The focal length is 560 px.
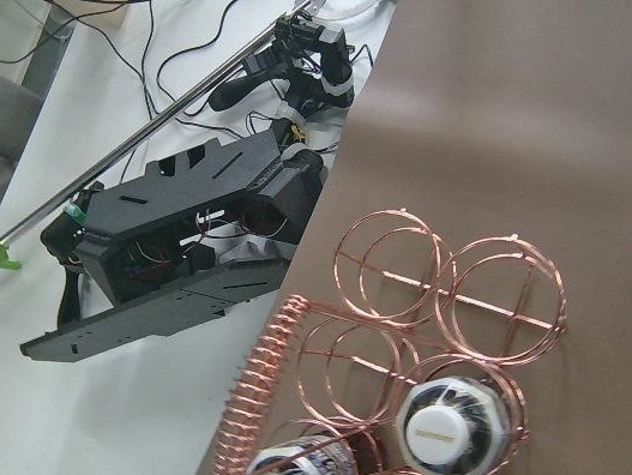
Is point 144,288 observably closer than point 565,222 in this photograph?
No

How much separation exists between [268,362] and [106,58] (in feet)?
2.945

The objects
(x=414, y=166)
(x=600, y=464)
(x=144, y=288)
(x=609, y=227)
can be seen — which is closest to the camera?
(x=600, y=464)

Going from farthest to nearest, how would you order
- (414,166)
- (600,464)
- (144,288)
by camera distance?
(144,288) → (414,166) → (600,464)

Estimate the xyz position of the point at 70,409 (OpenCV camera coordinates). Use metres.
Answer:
(-0.374, 0.262, 0.827)

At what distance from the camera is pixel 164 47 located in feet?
3.088

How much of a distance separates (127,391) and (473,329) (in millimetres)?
518

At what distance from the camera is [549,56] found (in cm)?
54.3

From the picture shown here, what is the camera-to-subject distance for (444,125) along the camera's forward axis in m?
0.572

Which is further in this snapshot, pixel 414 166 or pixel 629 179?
pixel 414 166

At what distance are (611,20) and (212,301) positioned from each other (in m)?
0.506

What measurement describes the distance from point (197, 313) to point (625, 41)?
0.546 meters

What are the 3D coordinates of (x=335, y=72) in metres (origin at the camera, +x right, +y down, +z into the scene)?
(0.023, -0.201, 0.688)

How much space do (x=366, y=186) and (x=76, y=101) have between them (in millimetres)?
673

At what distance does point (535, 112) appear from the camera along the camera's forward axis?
0.536 m

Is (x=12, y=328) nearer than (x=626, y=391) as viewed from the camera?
No

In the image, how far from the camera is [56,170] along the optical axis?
985 millimetres

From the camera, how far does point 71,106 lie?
3.319 ft

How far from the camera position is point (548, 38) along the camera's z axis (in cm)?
54.8

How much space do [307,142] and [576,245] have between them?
1.264 feet

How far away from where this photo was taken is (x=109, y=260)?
0.622 meters

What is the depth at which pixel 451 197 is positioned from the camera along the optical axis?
0.550 metres

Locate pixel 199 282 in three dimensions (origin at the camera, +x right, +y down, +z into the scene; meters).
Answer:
(-0.127, 0.049, 0.603)
